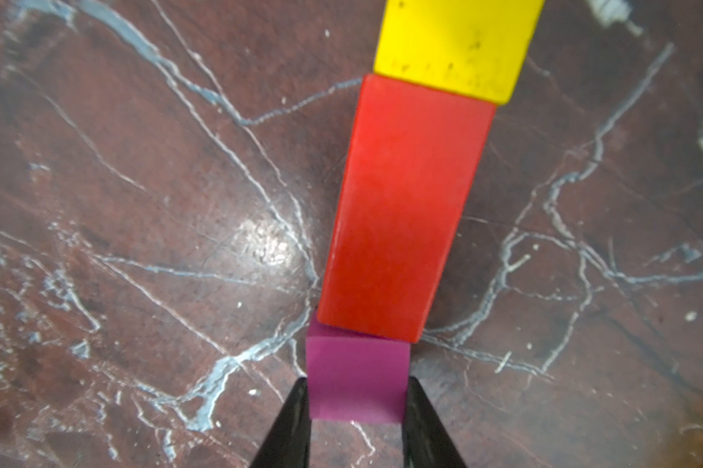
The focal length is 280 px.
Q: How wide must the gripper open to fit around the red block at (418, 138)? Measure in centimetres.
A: Close to 2.9 centimetres.
